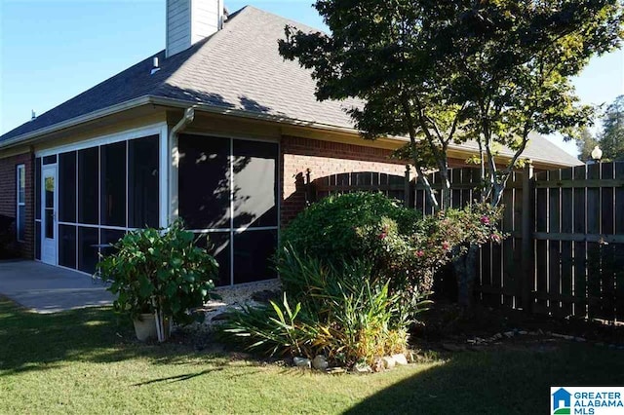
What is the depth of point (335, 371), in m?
4.410
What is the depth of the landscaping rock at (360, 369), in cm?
443.0
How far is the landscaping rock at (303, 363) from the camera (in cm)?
455.5
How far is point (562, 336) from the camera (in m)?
5.648
